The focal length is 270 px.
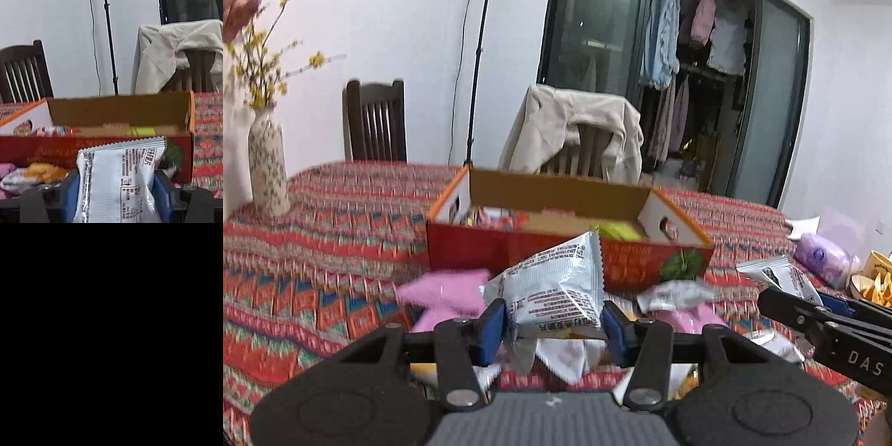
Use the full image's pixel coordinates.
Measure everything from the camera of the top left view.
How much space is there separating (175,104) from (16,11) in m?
1.027

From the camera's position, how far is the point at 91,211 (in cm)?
11.4

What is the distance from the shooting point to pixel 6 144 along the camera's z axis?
1.262 feet

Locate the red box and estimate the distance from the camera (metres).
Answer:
(31, 150), 0.374 metres

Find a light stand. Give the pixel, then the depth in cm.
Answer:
(108, 19), 191.8 cm

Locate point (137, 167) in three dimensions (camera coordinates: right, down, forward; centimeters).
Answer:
(1.3, 2.8, 13.1)

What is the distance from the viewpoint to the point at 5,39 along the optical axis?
112.4cm

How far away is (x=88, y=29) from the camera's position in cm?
193.6

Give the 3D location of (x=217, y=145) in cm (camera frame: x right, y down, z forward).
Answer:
(17.6, 5.6, 41.7)

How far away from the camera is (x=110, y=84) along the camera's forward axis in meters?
2.049

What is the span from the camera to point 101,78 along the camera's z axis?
6.698 ft

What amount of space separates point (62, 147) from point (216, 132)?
0.287 m

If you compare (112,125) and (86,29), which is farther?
(86,29)

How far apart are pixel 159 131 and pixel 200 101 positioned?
0.734 ft

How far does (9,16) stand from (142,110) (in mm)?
937

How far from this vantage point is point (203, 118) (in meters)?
0.550

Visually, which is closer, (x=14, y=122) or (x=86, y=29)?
(x=14, y=122)

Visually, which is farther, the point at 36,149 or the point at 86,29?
the point at 86,29

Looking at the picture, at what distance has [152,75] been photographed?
1.272 m
